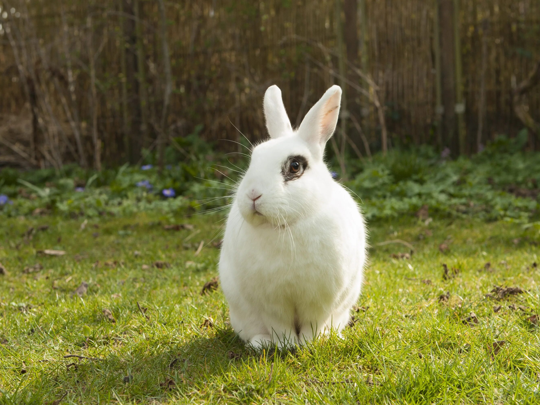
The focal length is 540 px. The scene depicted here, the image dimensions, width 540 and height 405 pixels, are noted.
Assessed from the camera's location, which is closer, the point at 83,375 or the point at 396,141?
the point at 83,375

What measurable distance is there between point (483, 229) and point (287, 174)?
3029mm

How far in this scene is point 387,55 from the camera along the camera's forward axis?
7615mm

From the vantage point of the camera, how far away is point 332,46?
7.73 m

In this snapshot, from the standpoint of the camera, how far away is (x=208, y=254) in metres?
4.20

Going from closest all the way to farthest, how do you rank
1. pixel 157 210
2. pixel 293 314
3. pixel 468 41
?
pixel 293 314 → pixel 157 210 → pixel 468 41

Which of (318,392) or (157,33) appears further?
(157,33)

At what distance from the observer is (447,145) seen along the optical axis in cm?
735

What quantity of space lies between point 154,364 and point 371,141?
19.5ft

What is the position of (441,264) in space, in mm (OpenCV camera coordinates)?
(1145, 414, 3568)

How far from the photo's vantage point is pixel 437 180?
575 cm

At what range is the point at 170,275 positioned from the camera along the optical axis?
3601 mm

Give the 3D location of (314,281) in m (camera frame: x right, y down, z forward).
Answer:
(0.18, 0.32, 2.15)

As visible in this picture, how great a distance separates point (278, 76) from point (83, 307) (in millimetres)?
5808

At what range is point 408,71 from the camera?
7.61 m

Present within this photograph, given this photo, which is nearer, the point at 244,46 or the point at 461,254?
the point at 461,254

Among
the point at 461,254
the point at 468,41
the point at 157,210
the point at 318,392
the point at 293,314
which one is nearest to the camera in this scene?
the point at 318,392

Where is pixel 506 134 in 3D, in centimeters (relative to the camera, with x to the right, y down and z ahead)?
(324, -93, 734)

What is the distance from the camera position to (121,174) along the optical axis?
6869mm

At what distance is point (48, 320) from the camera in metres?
2.68

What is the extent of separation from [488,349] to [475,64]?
6.18 m

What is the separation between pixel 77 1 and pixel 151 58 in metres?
1.54

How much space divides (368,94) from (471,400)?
195 inches
